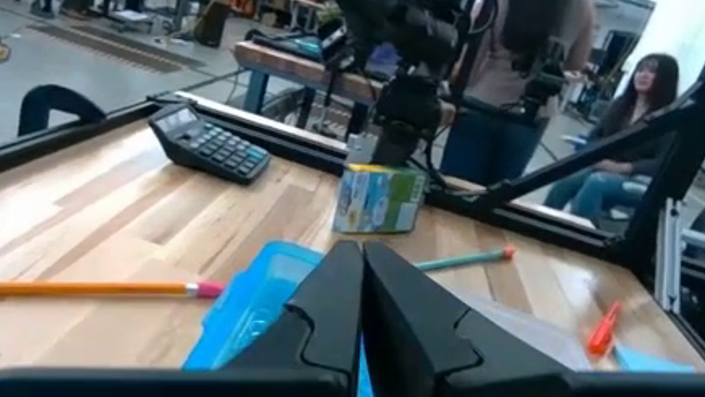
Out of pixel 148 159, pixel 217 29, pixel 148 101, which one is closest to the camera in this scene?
pixel 148 159

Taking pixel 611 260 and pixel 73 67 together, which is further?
pixel 73 67

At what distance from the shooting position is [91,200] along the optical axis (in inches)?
19.26

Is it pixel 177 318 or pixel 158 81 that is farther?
pixel 158 81

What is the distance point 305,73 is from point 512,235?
1240 millimetres

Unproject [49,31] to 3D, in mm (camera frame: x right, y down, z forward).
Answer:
(-2808, -1545, 4616)

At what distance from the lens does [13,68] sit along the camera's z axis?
354.3 centimetres

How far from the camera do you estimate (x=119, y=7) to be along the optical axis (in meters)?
4.743

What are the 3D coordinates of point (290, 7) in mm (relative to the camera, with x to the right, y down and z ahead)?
(-521, -1611, 4331)

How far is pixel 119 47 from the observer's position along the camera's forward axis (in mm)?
4651

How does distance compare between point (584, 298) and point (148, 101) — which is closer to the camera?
point (584, 298)

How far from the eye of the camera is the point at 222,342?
34.1 cm

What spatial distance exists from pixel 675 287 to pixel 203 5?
4.833m

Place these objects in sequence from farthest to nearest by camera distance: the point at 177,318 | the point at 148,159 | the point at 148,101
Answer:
the point at 148,101
the point at 148,159
the point at 177,318

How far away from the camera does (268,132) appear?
0.827 metres

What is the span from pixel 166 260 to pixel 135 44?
488.7cm

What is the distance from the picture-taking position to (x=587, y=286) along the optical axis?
0.659m

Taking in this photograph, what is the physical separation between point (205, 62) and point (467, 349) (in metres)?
5.074

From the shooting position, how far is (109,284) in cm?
37.5

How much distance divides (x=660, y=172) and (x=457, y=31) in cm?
35.9

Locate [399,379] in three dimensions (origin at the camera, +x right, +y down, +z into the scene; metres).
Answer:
(0.007, 0.026, 0.078)

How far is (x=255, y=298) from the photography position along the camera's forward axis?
15.99 inches

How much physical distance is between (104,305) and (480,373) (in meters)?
0.362
